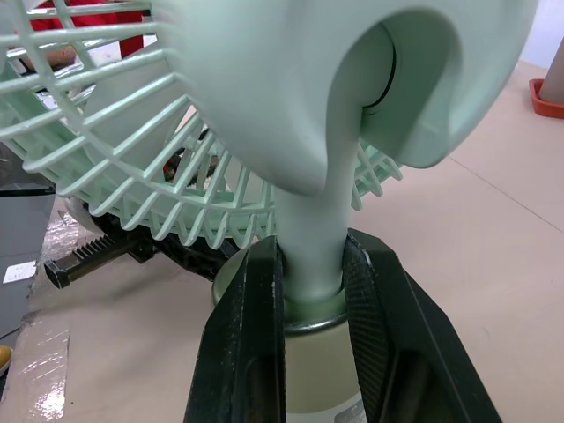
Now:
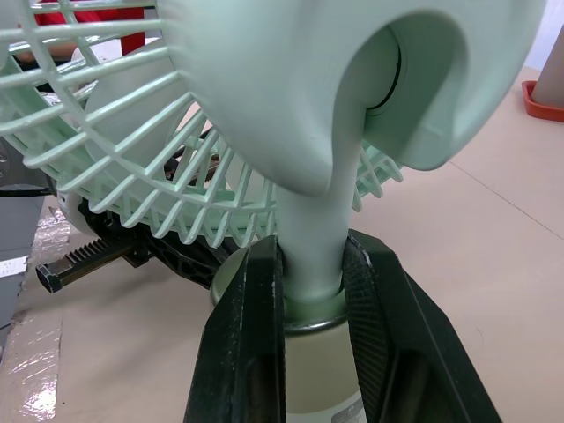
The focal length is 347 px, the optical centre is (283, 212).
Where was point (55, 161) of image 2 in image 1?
[54, 165]
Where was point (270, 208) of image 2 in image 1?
[269, 208]
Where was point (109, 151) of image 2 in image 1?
[108, 154]
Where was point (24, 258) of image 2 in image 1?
[34, 262]
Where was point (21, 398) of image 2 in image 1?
[31, 398]
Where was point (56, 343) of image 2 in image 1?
[65, 344]
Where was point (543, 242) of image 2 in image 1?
[550, 242]
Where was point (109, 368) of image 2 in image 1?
[116, 369]
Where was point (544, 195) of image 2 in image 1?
[551, 194]
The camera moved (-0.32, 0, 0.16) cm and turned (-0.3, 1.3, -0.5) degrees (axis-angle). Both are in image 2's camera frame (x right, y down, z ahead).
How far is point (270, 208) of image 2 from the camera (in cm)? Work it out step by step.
Same point in image 1: (269, 208)
Lens distortion: small
Without the rotation = (269, 208) rotated by (0.3, -1.3, 0.5) degrees = (261, 206)
Parallax in x = 261 - 270 = -9 px, too small to triangulate
Estimated depth ≈ 9.8 cm
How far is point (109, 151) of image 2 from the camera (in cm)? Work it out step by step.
Same point in image 1: (108, 154)
Lens distortion: small
Without the rotation = (108, 154) rotated by (0.3, -1.3, 0.5) degrees = (98, 150)
Parallax in x = 98 - 109 = -11 px
Pixels from centre = 98 - 283 = -185 px
Depth = (focal length × move right - pixels from centre × move ahead) / parallax = (347 × (-0.32) - (-185) × 0.16) / (-11) = (-111.04 - (-29.6)) / (-11) = -81.44 / (-11) = 7.4 cm
